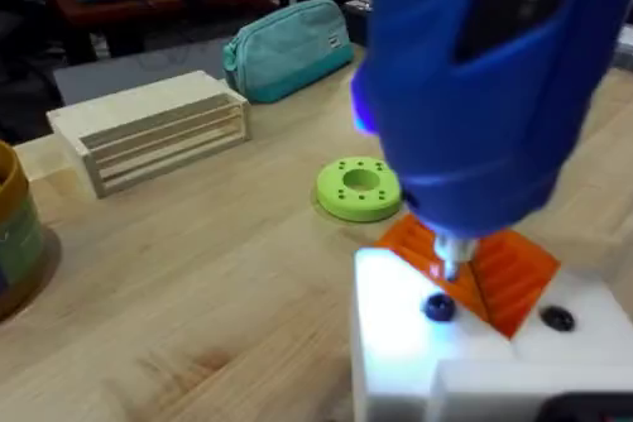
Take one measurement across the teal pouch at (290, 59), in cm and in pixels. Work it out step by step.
True size ≈ 10.7 cm
Edge pixels: (268, 14), (304, 86)
Apparent size = sqrt((304 - 268)^2 + (86 - 14)^2) = 80 px
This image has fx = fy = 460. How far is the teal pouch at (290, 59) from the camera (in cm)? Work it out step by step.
Distance from the camera = focal length * true size / apparent size = 460 * 10.7 / 80 = 61.5 cm
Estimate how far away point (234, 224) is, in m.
0.434
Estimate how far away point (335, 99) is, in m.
0.647
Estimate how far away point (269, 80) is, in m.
0.621
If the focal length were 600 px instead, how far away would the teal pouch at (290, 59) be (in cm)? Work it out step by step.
Distance from the camera = focal length * true size / apparent size = 600 * 10.7 / 80 = 80.2 cm
